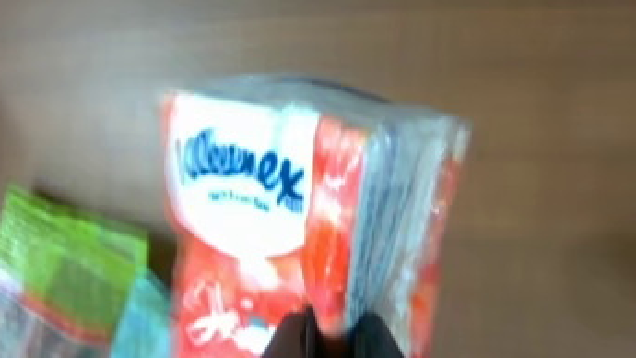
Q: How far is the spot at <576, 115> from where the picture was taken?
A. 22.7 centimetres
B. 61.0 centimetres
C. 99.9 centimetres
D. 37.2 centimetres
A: D
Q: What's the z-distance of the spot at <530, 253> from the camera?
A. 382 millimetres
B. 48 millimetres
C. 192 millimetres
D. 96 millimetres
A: A
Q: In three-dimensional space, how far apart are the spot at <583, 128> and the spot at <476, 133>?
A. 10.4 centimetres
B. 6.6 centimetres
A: B
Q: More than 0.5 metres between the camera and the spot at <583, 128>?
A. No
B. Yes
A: A
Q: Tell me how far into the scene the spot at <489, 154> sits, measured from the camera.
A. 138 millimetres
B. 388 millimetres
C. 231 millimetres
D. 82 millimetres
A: B
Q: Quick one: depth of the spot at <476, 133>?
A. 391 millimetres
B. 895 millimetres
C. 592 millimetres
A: A
